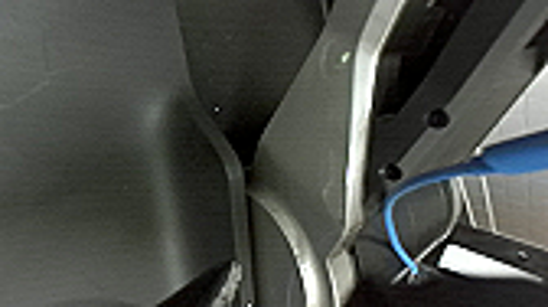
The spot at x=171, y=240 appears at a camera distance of 191 mm.
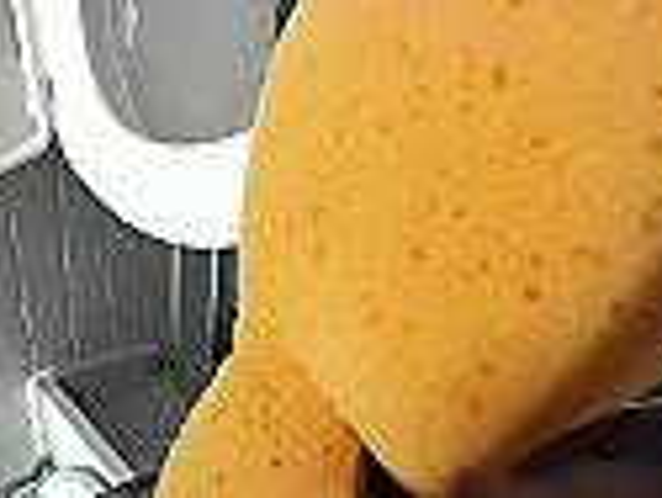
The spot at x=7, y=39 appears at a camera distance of 455 mm.
